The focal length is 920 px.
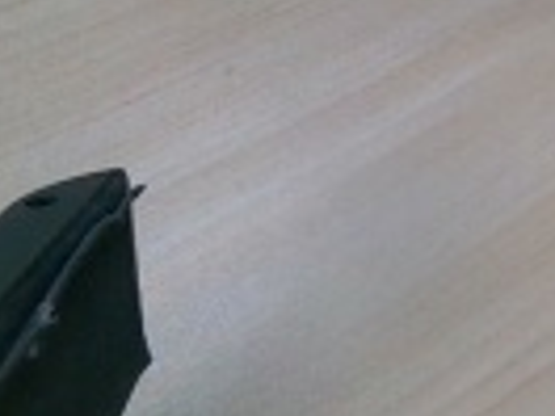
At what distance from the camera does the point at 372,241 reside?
163 millimetres

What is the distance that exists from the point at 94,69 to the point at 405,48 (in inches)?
2.42

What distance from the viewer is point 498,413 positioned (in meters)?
0.153

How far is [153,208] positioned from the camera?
0.520 ft

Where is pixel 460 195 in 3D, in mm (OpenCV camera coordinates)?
(35, -2, 171)

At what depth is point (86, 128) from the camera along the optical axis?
0.162 meters

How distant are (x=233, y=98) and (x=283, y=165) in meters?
0.016

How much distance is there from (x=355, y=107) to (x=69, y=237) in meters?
0.100

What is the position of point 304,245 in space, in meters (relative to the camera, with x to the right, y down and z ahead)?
(0.005, 0.006, 0.160)

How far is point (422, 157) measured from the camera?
173 mm

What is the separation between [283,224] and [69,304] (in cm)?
8.3

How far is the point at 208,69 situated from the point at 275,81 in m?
0.013

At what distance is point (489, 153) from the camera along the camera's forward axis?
0.177m

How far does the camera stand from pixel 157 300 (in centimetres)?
15.1

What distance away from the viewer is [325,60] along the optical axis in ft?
0.587

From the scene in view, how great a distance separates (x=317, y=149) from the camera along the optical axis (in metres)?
0.169

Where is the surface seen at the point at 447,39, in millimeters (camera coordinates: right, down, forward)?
(36, -35, 187)
